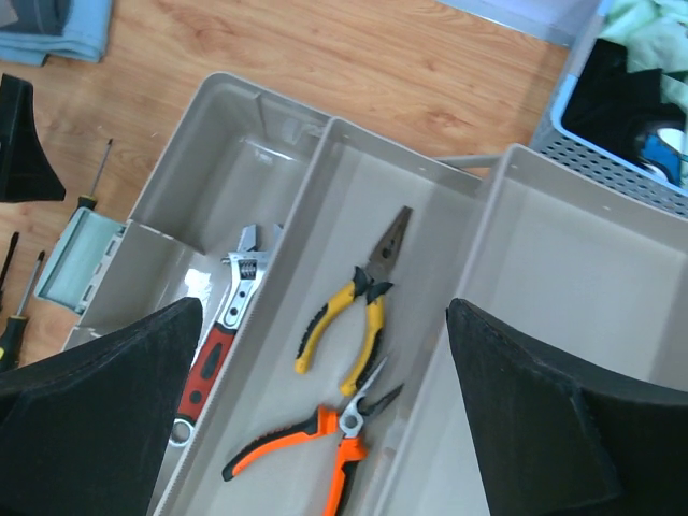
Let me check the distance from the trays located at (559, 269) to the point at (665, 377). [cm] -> Around 9.8 cm, point to point.
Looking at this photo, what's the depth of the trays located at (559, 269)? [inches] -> Estimated at 11.6 in.
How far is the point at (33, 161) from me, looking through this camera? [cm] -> Roughly 36.1 cm.
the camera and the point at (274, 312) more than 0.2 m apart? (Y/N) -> Y
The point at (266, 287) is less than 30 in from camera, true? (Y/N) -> Y
